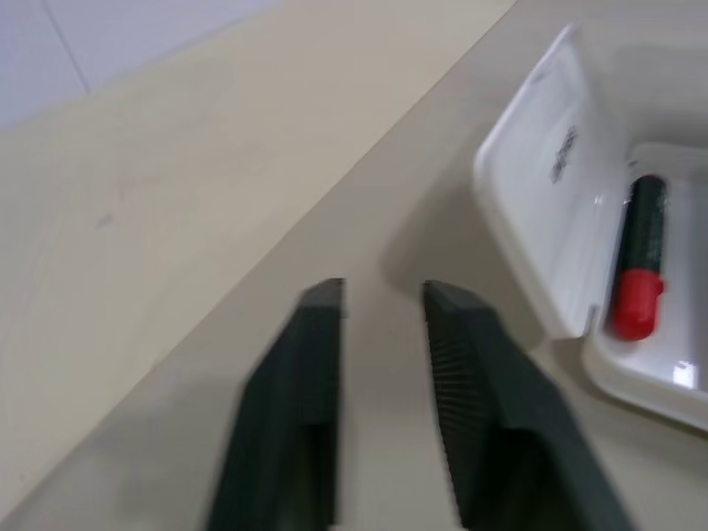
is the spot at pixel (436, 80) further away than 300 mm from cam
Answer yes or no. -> yes
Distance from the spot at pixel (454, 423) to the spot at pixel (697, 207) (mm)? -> 251 mm
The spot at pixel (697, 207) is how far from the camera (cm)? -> 24.1 cm
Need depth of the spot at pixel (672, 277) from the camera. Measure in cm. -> 20.7 cm
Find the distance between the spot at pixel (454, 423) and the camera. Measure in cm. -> 7.4 cm
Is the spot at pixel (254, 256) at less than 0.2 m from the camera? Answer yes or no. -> no
